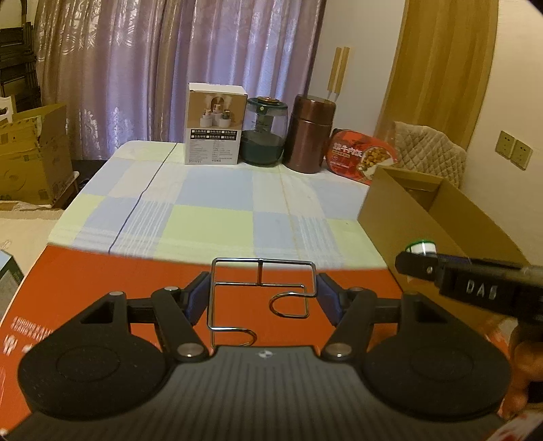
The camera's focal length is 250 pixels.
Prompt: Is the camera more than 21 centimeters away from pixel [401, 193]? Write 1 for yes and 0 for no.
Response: 1

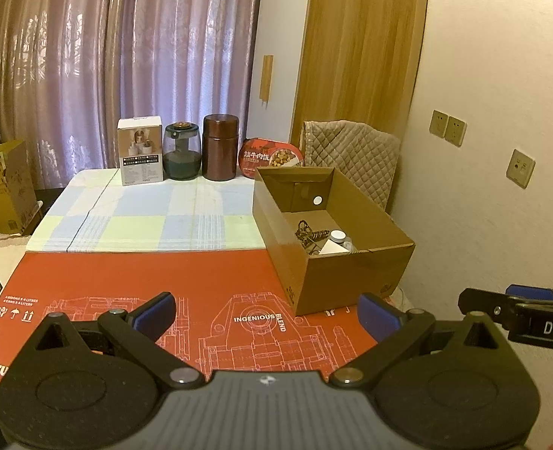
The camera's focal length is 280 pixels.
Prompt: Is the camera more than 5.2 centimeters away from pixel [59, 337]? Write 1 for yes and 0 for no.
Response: 1

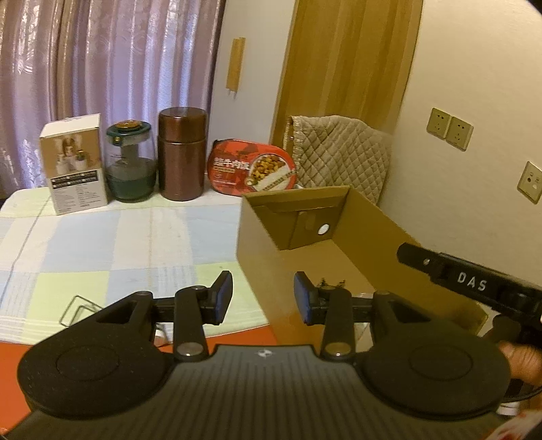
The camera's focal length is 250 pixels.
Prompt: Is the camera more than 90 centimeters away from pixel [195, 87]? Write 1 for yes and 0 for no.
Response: 1

